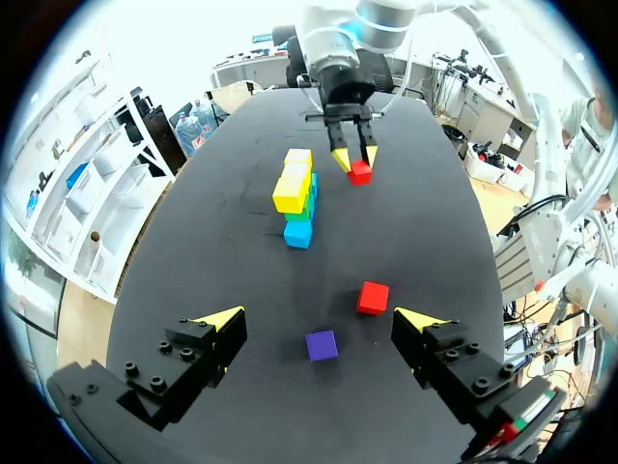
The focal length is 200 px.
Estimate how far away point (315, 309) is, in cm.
24.0
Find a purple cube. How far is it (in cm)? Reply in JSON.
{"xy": [321, 342], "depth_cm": 19.3}
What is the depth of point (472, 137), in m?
1.342
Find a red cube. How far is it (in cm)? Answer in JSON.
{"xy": [374, 294], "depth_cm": 21.8}
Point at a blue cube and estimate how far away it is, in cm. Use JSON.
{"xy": [296, 234], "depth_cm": 26.3}
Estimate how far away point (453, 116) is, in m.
1.882
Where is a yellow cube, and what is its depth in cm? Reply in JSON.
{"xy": [288, 195], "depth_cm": 21.9}
